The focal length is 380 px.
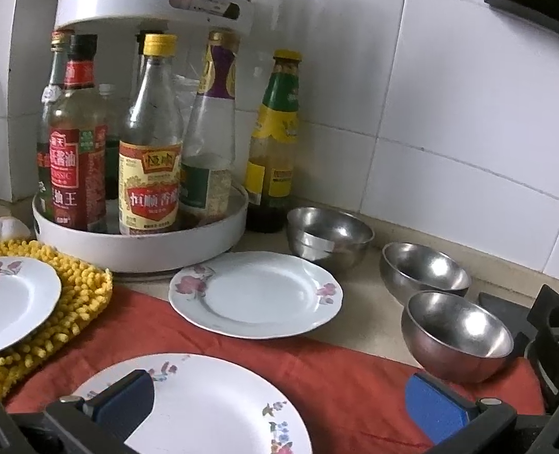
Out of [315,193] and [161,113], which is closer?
[161,113]

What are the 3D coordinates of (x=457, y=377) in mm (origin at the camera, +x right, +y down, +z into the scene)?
(158, 128, 295)

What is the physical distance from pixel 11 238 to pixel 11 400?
0.819ft

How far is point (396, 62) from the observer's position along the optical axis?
503mm

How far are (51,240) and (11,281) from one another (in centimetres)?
6.9

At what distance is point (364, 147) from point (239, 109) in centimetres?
20.5

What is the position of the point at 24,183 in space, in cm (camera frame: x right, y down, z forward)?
(-36.9, -7.8, 47.4)

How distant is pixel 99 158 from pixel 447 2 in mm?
497

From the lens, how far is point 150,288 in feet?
1.284

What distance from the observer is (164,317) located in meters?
0.346

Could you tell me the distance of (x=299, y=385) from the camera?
290 millimetres

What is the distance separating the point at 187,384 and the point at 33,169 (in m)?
0.420

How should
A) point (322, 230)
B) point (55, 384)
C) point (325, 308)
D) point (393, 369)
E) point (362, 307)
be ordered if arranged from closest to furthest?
1. point (55, 384)
2. point (393, 369)
3. point (325, 308)
4. point (362, 307)
5. point (322, 230)

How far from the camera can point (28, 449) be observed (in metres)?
0.053

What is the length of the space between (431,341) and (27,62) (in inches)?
22.97

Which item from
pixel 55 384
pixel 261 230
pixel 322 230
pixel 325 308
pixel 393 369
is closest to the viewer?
pixel 55 384

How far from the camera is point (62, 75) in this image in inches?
14.62

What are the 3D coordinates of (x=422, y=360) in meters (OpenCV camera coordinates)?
(0.127, 0.114, 0.308)

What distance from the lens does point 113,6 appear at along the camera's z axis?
0.303 metres

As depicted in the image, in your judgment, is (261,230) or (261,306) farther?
(261,230)

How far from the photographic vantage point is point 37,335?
0.886 feet

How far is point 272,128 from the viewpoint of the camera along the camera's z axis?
0.511 metres

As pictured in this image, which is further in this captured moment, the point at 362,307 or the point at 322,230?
the point at 322,230
